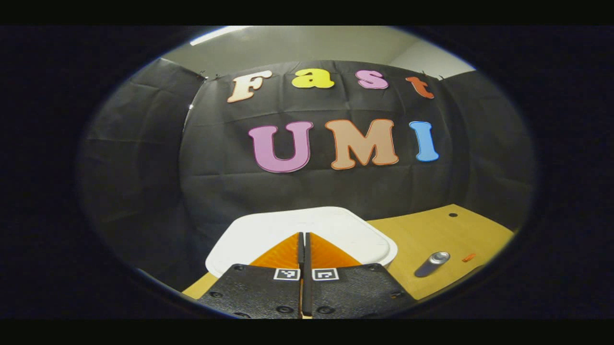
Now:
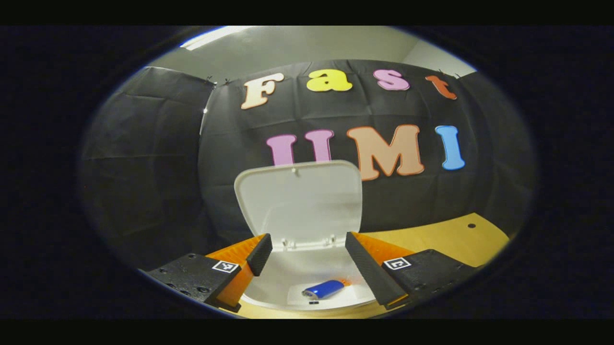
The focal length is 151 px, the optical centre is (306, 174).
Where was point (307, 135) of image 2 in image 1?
[288, 126]
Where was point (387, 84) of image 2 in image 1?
[367, 83]
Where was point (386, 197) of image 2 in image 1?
[363, 186]
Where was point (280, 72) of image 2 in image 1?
[269, 69]
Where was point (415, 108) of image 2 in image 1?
[391, 105]
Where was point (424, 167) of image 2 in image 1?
[399, 158]
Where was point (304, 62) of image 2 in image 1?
[293, 61]
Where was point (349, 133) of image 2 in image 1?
[327, 125]
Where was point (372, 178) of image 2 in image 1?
[349, 167]
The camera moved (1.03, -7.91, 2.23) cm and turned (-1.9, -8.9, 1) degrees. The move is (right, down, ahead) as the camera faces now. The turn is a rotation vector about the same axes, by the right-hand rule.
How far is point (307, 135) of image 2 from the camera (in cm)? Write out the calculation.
In image 1: (288, 126)
Lens distortion: too large to triangulate
Estimated depth ≈ 63.1 cm
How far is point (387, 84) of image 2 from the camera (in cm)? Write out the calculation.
In image 1: (367, 83)
Lens distortion: too large to triangulate
Estimated depth ≈ 50.9 cm
